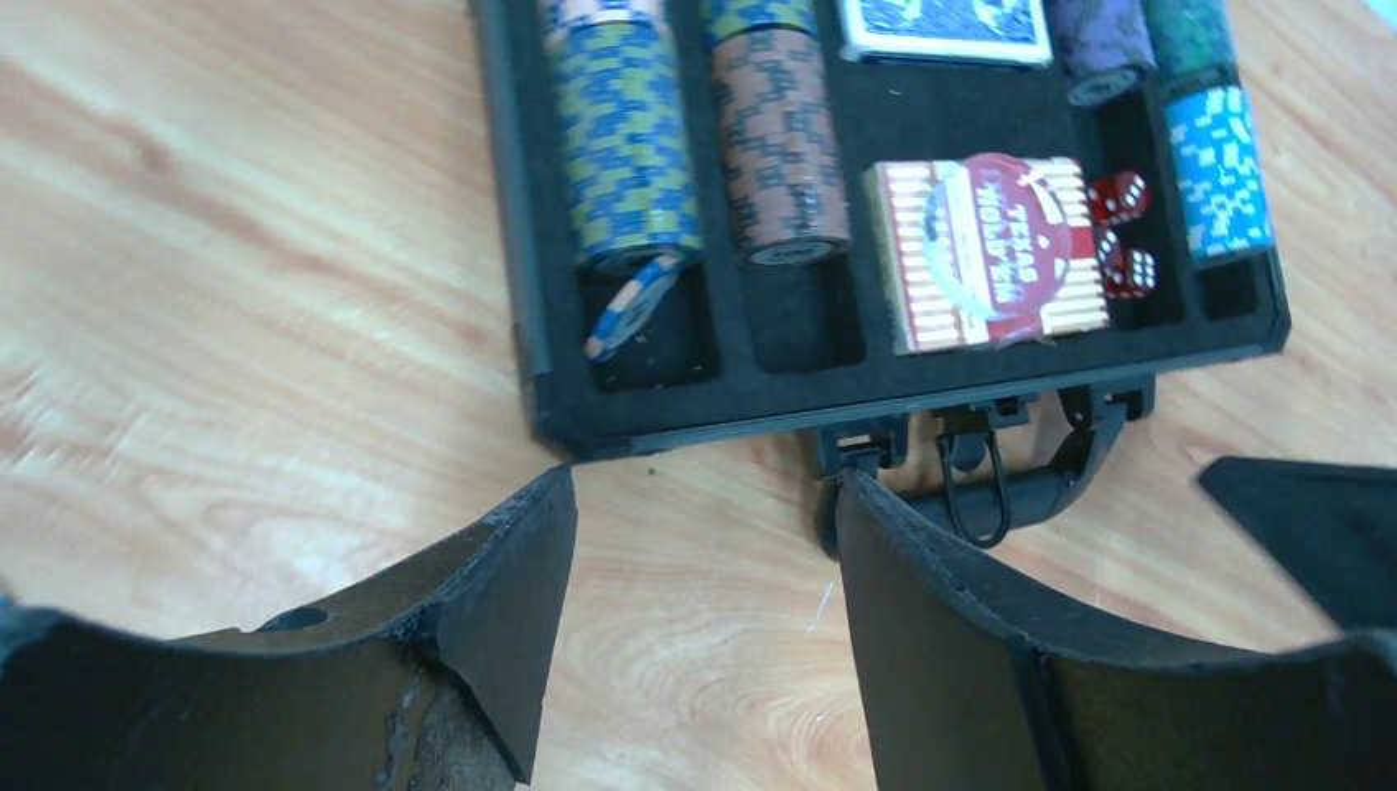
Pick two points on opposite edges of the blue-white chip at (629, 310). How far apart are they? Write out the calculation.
Actual size ≈ 3.9 cm
Edge pixels: (593, 359), (671, 255)
Apparent size = √((671 − 593)² + (359 − 255)²) = 130 px
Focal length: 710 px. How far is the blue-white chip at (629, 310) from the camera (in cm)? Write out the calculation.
Distance from the camera = focal length × actual size ÷ apparent size = 710 × 3.9 ÷ 130 = 21.3 cm
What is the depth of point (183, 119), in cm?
22.6
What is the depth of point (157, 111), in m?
0.224
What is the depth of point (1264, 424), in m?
0.379
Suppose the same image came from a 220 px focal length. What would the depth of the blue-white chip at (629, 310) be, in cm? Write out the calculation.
Distance from the camera = focal length × actual size ÷ apparent size = 220 × 3.9 ÷ 130 = 6.6 cm
